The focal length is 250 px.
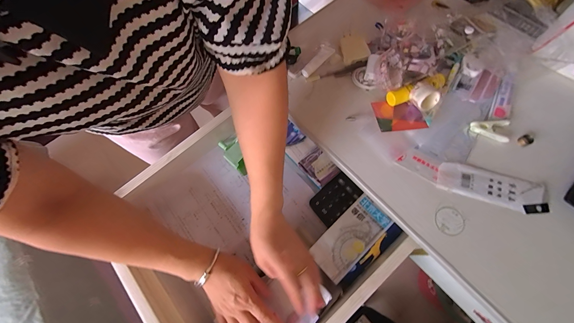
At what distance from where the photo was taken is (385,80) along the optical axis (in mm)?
401

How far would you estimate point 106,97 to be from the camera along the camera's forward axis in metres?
0.227

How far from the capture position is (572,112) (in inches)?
16.83

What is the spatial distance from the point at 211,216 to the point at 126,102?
1.098 ft

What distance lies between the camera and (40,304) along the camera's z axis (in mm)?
703

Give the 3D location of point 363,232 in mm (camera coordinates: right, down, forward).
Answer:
(140, 129, 454)

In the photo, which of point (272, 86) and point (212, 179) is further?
point (212, 179)

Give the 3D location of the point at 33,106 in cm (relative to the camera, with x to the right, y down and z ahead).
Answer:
(-19.3, -4.2, 19.0)

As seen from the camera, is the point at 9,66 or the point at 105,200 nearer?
the point at 9,66

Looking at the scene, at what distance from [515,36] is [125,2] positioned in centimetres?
61.3

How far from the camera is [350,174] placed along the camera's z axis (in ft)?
1.334

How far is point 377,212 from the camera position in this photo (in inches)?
18.13

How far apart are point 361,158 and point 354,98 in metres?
0.115

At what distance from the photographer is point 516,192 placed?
369mm

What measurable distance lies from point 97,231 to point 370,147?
0.399 m

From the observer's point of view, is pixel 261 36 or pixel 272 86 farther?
pixel 272 86

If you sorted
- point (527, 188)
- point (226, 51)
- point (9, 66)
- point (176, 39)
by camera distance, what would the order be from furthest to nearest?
point (527, 188) > point (226, 51) > point (176, 39) > point (9, 66)

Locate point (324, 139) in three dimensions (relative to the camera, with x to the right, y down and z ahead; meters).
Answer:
(0.065, -0.037, 0.428)

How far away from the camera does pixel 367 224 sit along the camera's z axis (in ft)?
1.501

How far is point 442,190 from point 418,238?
0.084m

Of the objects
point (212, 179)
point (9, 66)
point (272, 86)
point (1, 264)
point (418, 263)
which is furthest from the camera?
point (1, 264)

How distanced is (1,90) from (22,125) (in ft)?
0.117

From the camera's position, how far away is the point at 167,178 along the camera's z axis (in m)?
0.549
